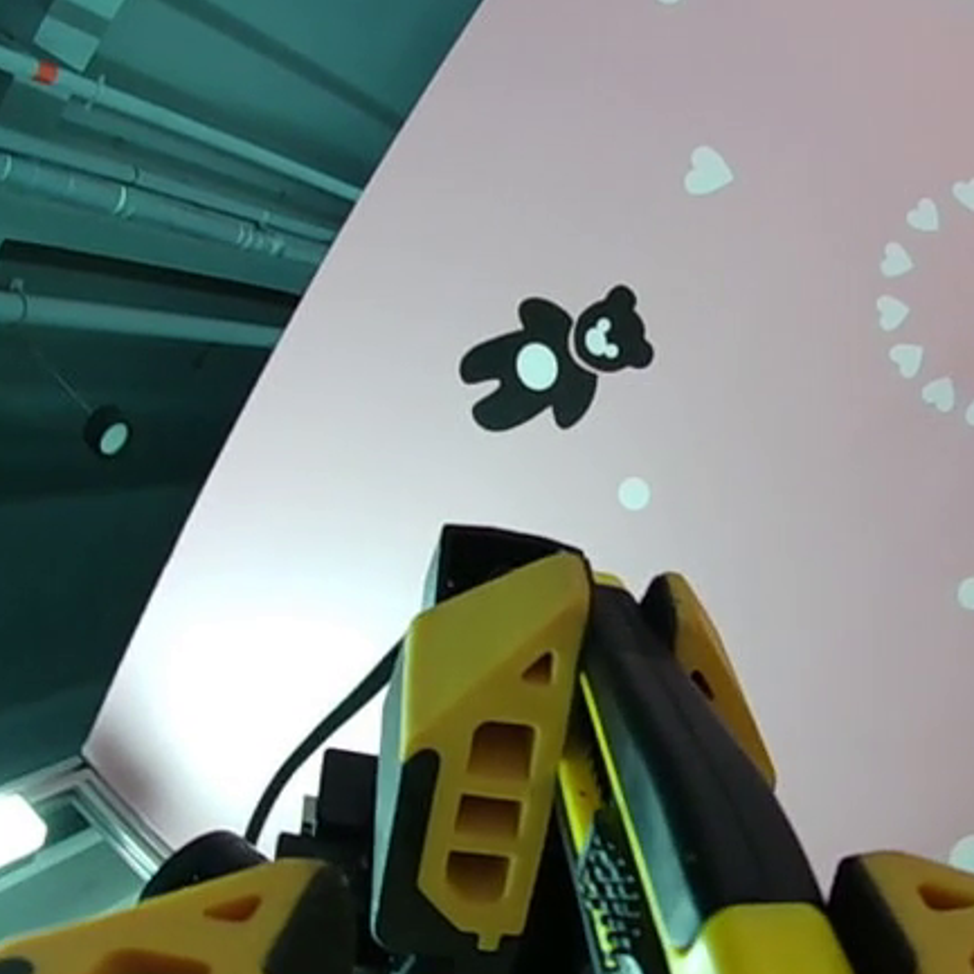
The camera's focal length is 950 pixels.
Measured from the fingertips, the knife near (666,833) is 0.011 m away.
